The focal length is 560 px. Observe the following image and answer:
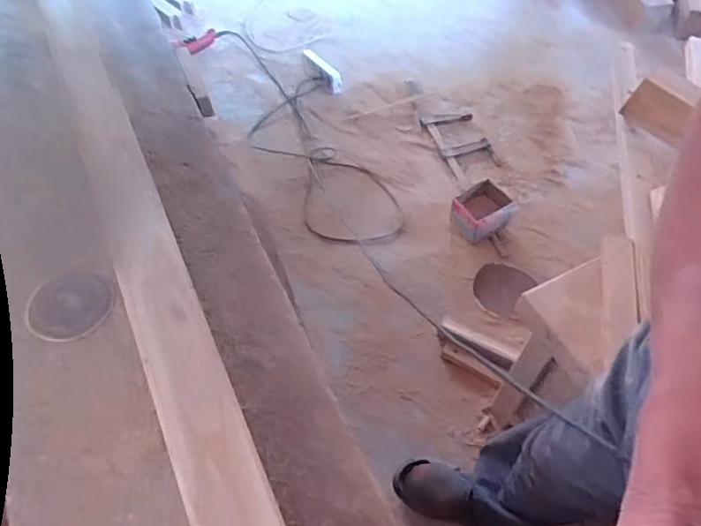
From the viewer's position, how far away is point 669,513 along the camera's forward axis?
27.4 centimetres

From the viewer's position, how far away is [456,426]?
1295 millimetres

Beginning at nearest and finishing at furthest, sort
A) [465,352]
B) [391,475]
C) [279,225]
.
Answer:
[391,475] < [465,352] < [279,225]

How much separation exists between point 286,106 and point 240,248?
1.278 m

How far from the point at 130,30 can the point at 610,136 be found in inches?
60.74

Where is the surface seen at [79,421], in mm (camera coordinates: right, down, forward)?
(-270, 158, 559)

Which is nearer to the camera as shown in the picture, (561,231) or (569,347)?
(569,347)

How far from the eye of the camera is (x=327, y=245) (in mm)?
1568

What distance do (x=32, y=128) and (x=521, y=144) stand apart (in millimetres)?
1488

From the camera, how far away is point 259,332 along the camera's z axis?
2.058 feet

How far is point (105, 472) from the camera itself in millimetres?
531

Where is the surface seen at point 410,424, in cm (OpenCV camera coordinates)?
(13.8, 37.4, 129.7)

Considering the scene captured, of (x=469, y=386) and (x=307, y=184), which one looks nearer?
(x=469, y=386)

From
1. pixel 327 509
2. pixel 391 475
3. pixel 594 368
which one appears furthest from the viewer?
pixel 391 475

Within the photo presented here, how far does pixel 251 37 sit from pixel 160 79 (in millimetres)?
1321

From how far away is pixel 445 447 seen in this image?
1.272 metres

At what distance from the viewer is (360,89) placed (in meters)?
2.032

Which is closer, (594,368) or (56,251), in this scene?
(56,251)

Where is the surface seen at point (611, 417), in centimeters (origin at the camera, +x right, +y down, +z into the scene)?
(25.8, 15.2, 55.5)

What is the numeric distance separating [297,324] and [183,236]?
18.4 centimetres

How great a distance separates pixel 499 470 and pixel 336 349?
0.491 m

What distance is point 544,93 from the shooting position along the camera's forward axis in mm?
2012

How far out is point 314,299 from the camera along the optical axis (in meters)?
1.465
